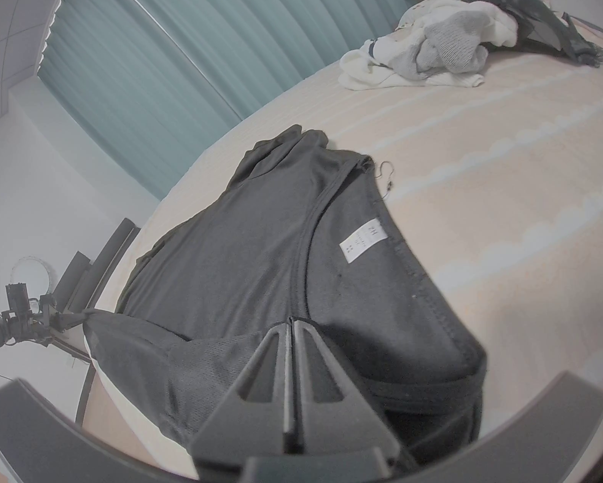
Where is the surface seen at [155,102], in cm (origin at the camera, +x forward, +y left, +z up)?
(122.2, 130.5, 122.4)

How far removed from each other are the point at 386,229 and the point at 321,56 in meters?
1.550

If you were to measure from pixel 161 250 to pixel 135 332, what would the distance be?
23.9 cm

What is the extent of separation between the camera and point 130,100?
115.0 cm

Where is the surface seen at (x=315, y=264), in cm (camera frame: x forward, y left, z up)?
(14.8, -1.0, -1.8)

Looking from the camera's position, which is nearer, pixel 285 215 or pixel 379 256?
pixel 379 256

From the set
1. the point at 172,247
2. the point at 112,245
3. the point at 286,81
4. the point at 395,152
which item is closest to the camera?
the point at 395,152

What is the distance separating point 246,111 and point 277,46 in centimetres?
57.0

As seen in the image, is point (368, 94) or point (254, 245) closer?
point (254, 245)

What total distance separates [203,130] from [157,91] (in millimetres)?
565

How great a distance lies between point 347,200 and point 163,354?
223 mm

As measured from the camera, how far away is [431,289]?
0.095 metres

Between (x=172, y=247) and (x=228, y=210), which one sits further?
(x=172, y=247)

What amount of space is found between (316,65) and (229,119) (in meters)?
0.827

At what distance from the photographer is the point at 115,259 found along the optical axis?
5.155 feet

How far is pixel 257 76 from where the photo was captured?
114.4cm

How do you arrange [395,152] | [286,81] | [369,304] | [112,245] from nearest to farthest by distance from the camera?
[369,304], [395,152], [286,81], [112,245]

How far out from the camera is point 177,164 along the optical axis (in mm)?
1786

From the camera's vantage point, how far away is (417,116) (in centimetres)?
18.0

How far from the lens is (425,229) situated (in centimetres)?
11.6

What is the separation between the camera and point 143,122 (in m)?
1.355

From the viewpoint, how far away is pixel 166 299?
0.238 m

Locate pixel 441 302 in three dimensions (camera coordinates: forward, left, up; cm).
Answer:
(8.8, -7.1, -3.2)
